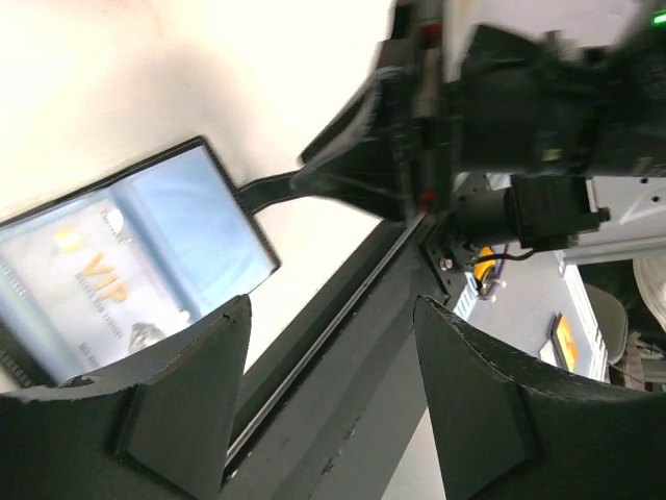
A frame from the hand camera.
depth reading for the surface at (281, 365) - 0.293 metres
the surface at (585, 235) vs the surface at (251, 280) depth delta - 0.471 metres
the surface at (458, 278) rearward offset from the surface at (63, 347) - 0.276 metres
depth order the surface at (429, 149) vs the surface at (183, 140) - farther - the surface at (183, 140)
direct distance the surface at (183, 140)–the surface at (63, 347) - 0.140 metres
